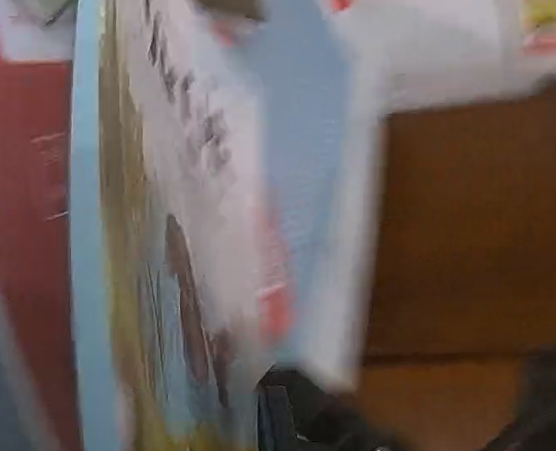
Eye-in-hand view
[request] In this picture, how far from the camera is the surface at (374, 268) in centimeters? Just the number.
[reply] 51.2
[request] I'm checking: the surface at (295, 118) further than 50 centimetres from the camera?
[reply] No.
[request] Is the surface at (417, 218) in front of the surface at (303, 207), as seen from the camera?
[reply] No.
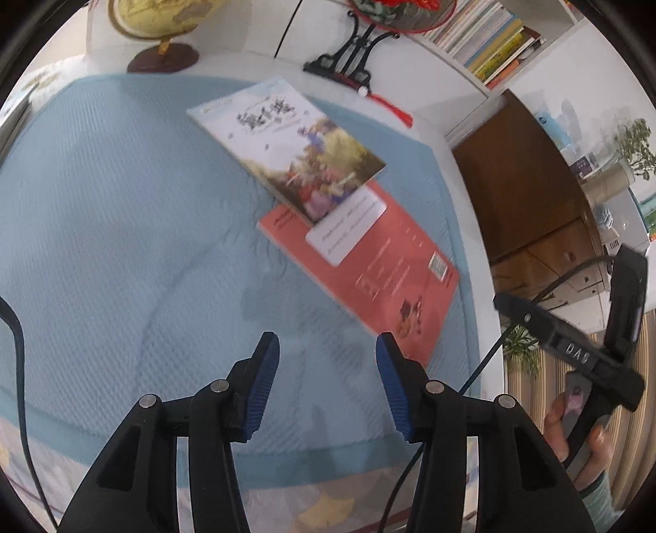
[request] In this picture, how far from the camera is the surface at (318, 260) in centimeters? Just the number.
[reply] 23.9
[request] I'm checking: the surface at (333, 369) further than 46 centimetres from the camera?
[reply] No.
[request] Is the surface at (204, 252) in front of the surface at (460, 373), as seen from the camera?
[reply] Yes.
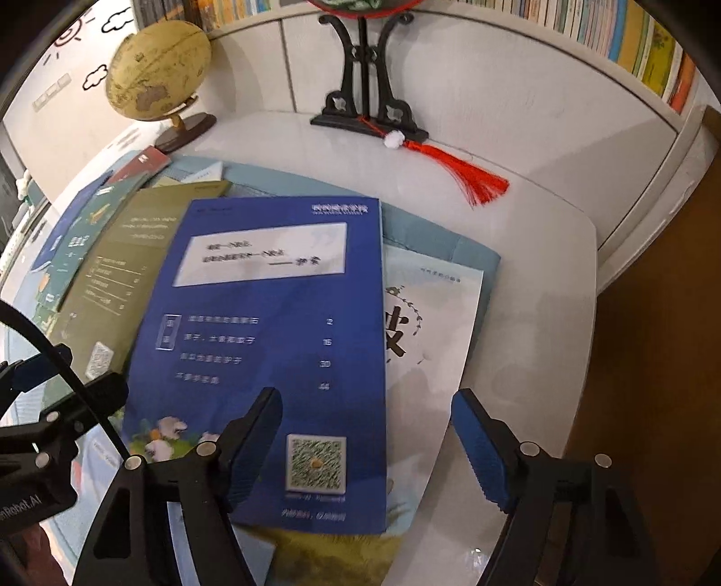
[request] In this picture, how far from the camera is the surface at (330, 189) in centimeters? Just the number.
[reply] 20.1
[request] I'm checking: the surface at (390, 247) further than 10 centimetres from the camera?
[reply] Yes.
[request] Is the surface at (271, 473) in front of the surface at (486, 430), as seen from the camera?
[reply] No.
